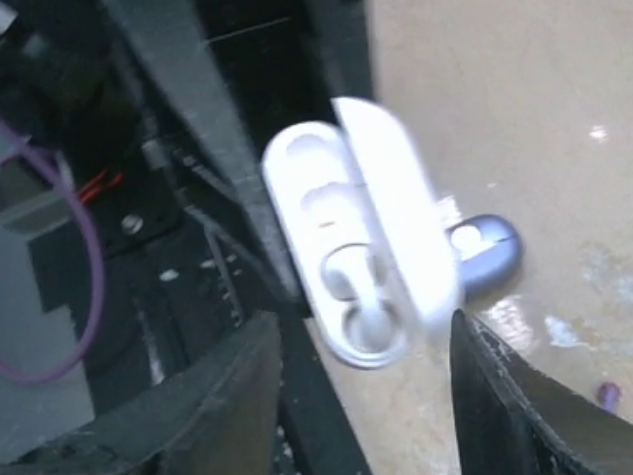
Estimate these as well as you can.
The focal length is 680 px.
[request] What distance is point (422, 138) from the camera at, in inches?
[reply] 19.3 inches
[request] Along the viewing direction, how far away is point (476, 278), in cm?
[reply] 40.9 centimetres
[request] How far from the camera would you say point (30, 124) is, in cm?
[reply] 45.7 centimetres
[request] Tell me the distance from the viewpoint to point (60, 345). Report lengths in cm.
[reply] 48.0 centimetres
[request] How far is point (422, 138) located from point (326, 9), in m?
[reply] 0.314 metres
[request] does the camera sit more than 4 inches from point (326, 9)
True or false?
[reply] True
